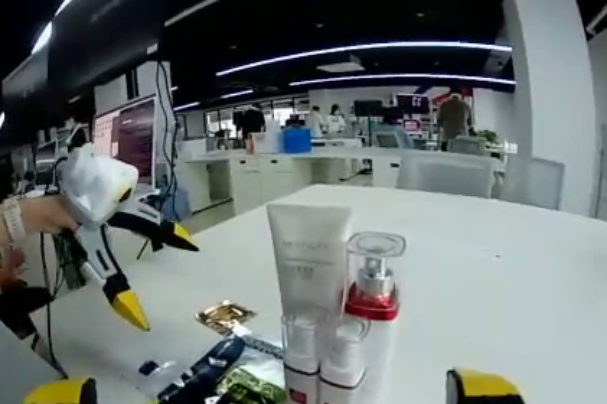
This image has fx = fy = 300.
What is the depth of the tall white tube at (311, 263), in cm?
21.7
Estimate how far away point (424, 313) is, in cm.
36.8
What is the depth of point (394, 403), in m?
0.243
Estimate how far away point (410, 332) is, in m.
0.337
